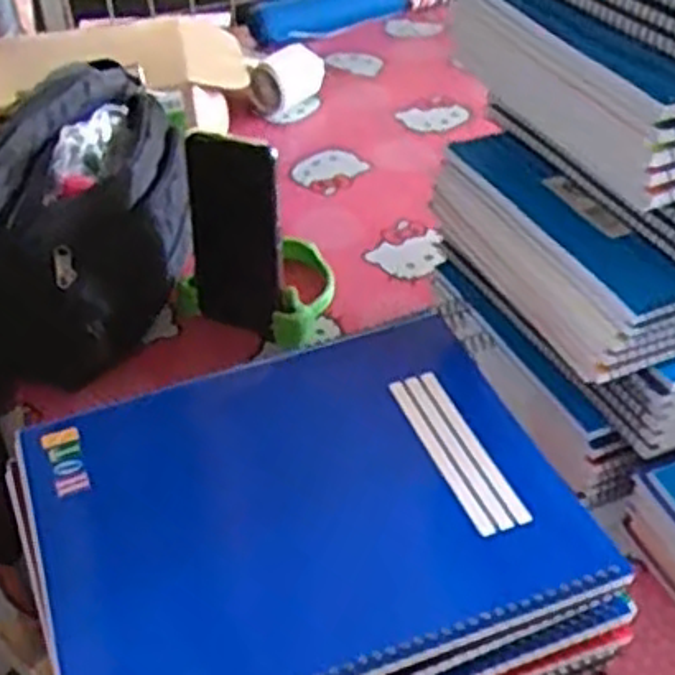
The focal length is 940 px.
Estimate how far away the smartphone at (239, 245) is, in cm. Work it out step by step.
Opposite edges: (230, 136), (239, 328)
True span parallel to the image plane ≈ 14.7 cm
Apparent span = sqrt((239 - 230)^2 + (328 - 136)^2) = 192 px
Depth = focal length * true span / apparent span = 940 * 14.7 / 192 = 72.0 cm
